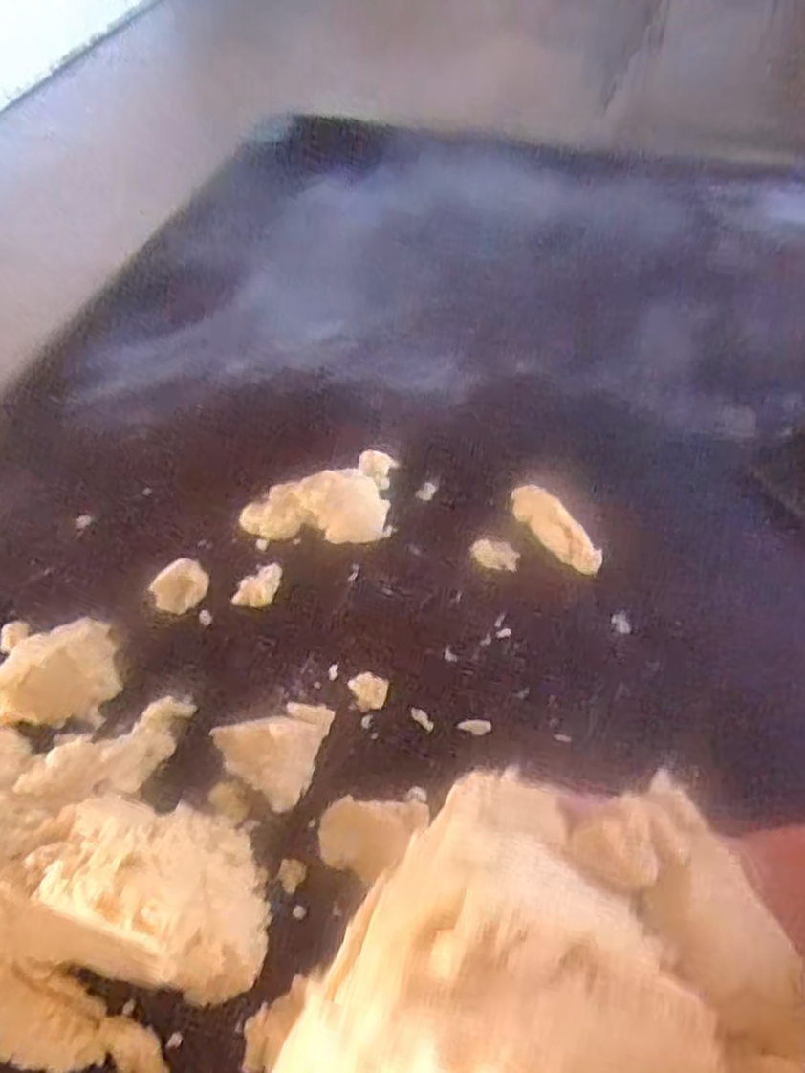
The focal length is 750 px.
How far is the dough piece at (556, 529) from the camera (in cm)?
55.9
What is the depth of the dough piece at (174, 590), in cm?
56.0
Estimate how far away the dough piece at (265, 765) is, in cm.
48.0
